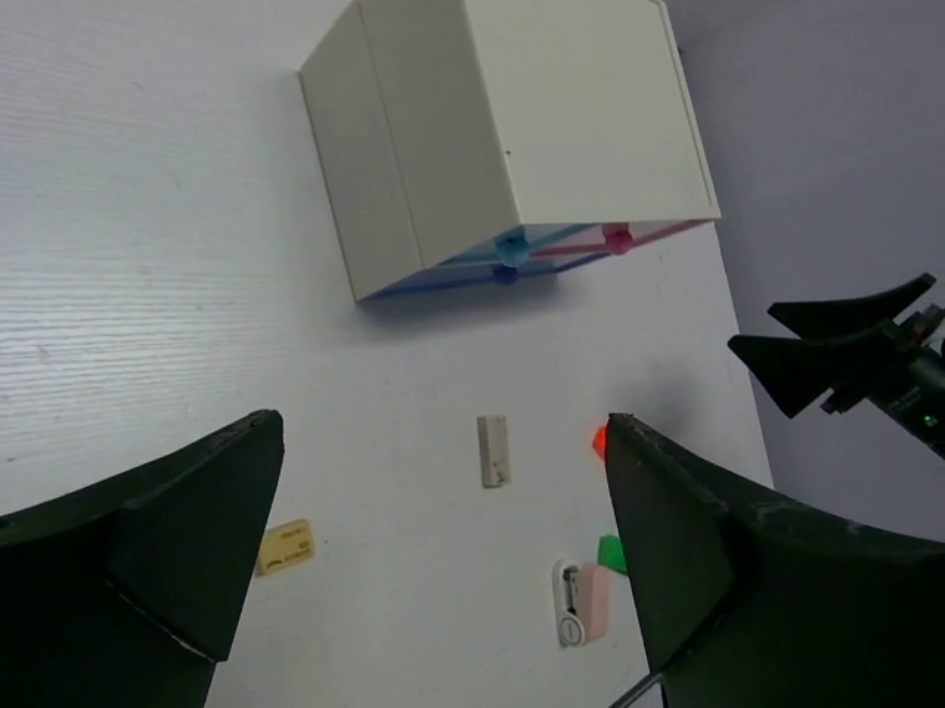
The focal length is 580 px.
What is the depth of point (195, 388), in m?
0.327
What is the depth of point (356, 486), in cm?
38.0
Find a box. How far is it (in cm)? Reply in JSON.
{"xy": [510, 134], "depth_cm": 29.2}
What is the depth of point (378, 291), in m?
0.383
